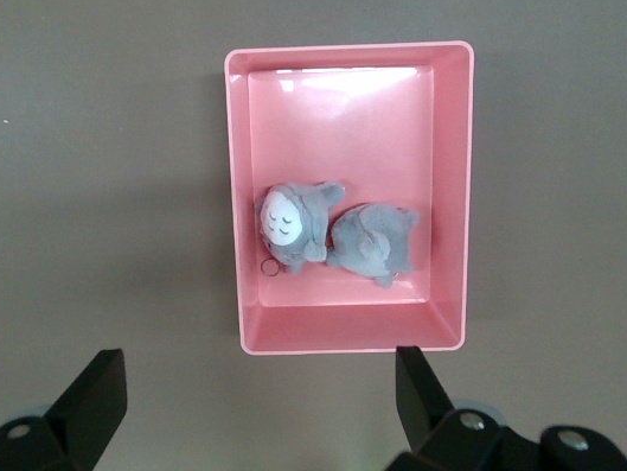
What's the minimum gripper opening that fits around the plush toy located at (371, 234) in cm? Round it. Number only. 9
